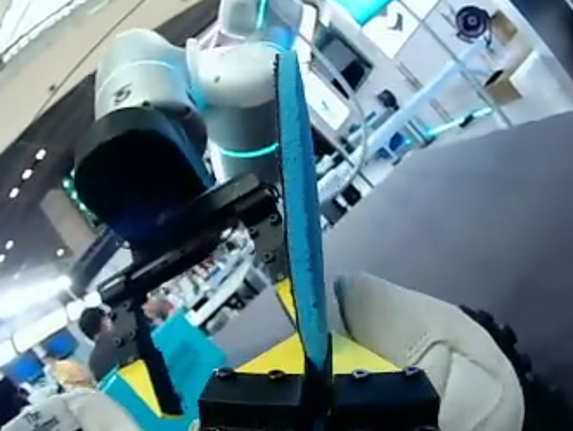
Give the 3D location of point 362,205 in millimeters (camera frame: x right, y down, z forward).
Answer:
(189, -25, 896)

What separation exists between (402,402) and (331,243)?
768 millimetres

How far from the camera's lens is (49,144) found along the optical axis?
17.906ft

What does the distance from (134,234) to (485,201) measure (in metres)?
0.35

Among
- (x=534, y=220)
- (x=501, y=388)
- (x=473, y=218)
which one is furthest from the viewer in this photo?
(x=473, y=218)

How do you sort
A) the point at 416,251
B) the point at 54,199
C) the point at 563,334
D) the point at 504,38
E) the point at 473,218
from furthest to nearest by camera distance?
1. the point at 54,199
2. the point at 504,38
3. the point at 416,251
4. the point at 473,218
5. the point at 563,334

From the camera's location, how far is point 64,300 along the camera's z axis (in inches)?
233.21

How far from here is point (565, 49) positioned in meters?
1.29

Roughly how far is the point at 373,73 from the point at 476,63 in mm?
2806

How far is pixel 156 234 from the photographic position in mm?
225

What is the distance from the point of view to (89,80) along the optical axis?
16.819 feet

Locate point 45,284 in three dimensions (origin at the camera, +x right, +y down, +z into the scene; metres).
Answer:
(-4.667, 1.386, 5.889)

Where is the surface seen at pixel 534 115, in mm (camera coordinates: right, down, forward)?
(1342, -537, 1610)

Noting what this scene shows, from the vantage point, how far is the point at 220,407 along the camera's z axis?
0.242ft

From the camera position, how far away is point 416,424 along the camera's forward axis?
0.07 meters

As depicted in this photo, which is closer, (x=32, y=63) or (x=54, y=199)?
(x=32, y=63)

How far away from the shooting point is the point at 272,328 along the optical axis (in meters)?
0.64

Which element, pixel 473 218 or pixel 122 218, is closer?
pixel 122 218

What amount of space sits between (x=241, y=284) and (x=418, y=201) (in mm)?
1717

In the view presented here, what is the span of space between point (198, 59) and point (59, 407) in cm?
33.6

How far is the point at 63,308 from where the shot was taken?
5764 millimetres

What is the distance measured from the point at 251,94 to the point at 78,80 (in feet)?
19.66

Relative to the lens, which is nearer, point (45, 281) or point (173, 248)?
point (173, 248)
